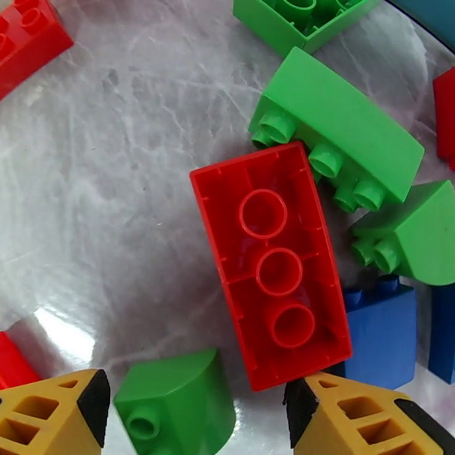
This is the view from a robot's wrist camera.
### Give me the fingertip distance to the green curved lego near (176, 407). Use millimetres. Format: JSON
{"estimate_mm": 15}

